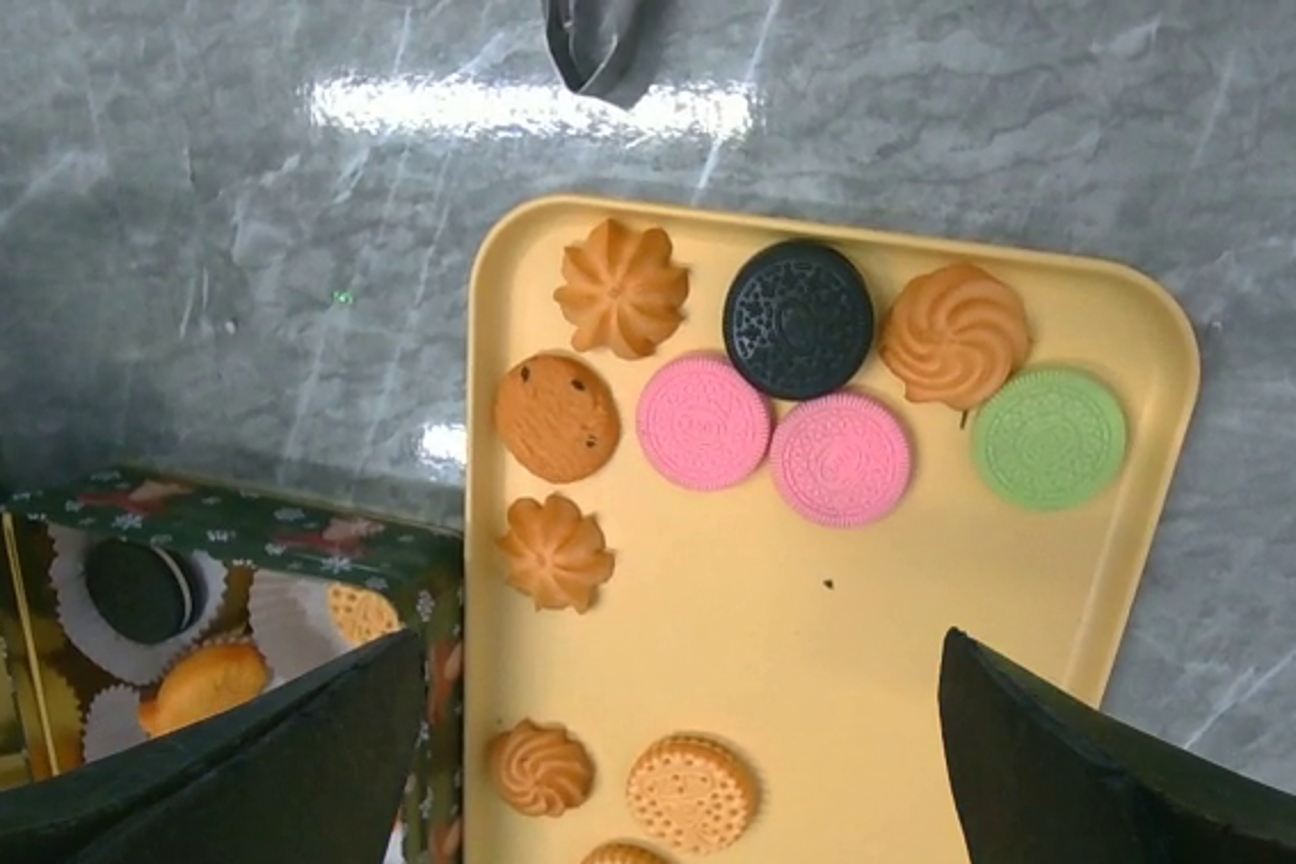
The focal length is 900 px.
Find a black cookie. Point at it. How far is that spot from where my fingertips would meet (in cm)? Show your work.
Where the fingertips would meet: at (675, 655), depth ≈ 14.9 cm
Black cookie: at (798, 307), depth ≈ 26.7 cm
Ahead = object depth - fingertip depth = 26.7 - 14.9 = 11.8 cm
Right of the fingertips ≈ 3.2 cm
Down from the fingertips ≈ -8.8 cm
Distance = √(ahead² + right² + down²) = √(11.8² + 3.2² + (-8.8)²) = 15.1 cm
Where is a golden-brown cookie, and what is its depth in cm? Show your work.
Location: (556, 417)
Edges: (526, 362), (590, 473)
Span in pixels = √((590 - 526)² + (473 - 362)²) = 128 px
True span ≈ 4.2 cm
Distance from the camera = focal length · true span / span in pixels = 900 · 4.2 / 128 = 29.5 cm
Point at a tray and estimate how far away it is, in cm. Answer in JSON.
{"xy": [764, 629], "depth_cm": 31.8}
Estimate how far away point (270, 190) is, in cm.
30.5
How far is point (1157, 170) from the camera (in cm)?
24.6
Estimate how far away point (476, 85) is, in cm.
27.9
